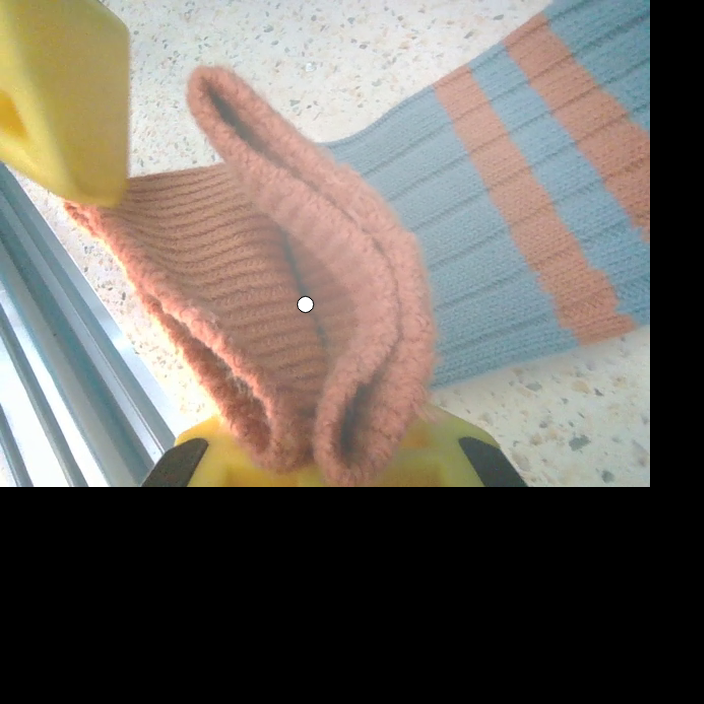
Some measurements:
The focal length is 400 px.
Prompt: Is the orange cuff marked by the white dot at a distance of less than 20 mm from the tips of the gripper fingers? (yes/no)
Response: no

